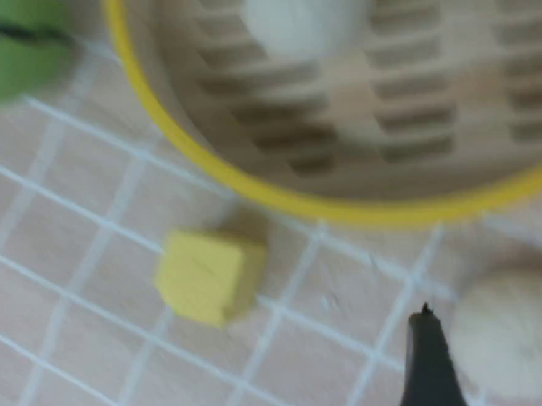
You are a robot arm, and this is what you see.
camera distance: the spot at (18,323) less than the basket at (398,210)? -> No.
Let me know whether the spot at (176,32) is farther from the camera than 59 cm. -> No.
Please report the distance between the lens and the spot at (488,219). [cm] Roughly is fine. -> 24 cm.
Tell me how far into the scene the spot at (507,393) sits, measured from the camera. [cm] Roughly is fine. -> 21 cm.
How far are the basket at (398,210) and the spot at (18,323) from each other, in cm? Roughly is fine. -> 20 cm.
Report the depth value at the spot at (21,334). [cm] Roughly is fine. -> 29 cm.
